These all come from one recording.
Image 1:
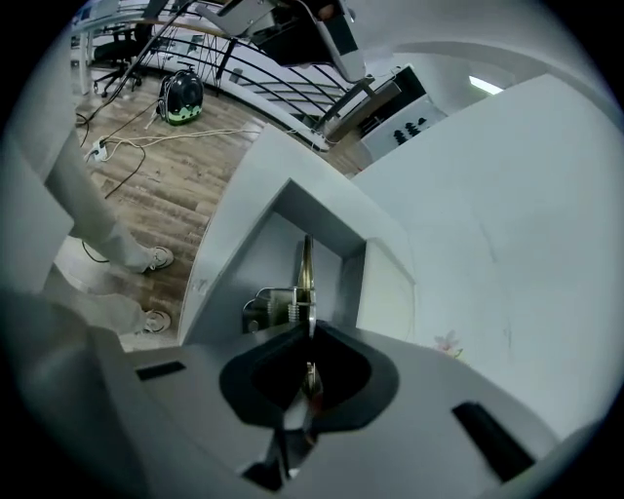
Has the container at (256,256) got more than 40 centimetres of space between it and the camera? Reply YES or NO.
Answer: NO
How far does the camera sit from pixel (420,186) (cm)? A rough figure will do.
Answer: 57
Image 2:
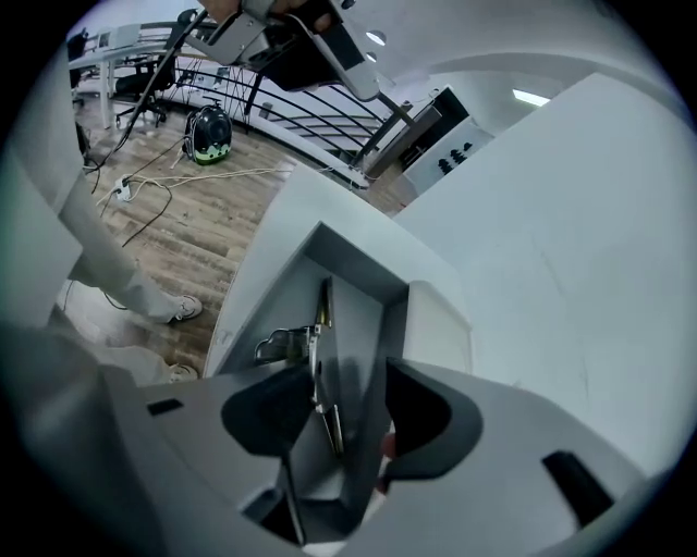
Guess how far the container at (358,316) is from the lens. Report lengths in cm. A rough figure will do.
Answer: 19
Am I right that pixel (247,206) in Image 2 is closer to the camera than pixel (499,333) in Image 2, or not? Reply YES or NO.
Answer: NO
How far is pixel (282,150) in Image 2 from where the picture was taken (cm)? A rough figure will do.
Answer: 142
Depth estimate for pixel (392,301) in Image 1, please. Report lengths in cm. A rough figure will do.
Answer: 17
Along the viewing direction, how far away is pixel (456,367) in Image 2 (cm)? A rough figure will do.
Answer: 17
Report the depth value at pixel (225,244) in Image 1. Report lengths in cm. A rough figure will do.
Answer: 13
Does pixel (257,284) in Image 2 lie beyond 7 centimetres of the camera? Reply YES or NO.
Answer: YES
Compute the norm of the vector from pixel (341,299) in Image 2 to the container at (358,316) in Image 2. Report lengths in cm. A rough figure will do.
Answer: 3
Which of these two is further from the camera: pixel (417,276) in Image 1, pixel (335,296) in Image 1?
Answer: pixel (417,276) in Image 1
